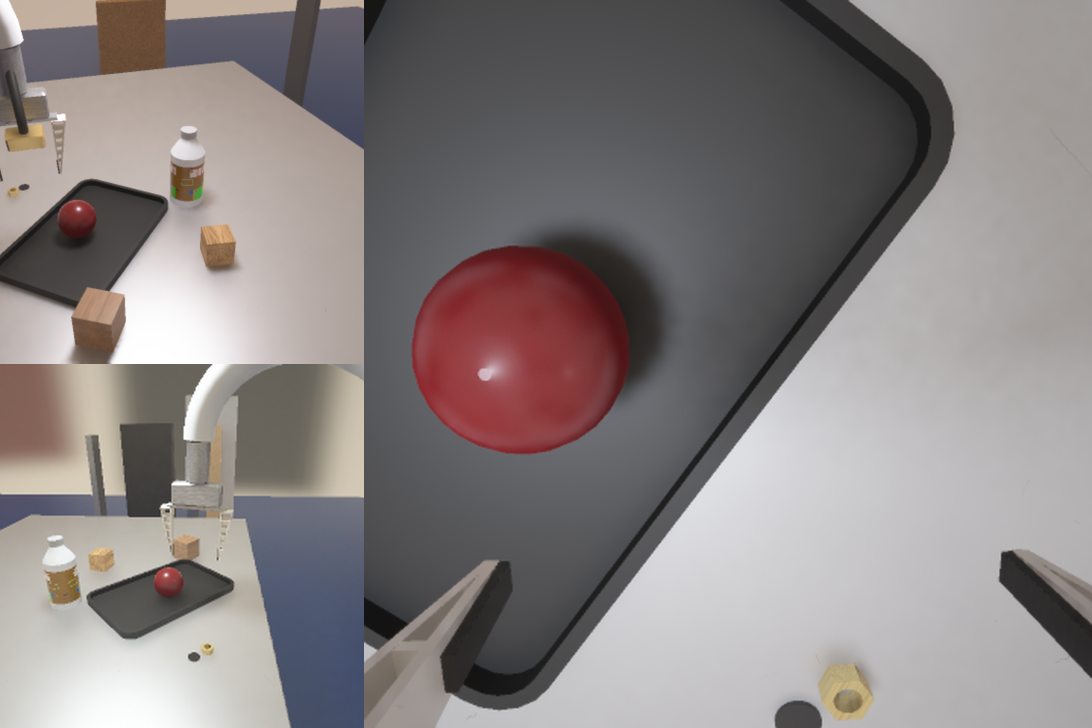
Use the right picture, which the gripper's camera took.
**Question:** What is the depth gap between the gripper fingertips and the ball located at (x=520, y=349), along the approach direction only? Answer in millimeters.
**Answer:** 49

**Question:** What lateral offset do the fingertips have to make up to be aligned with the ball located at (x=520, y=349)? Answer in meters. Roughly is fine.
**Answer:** left by 0.06

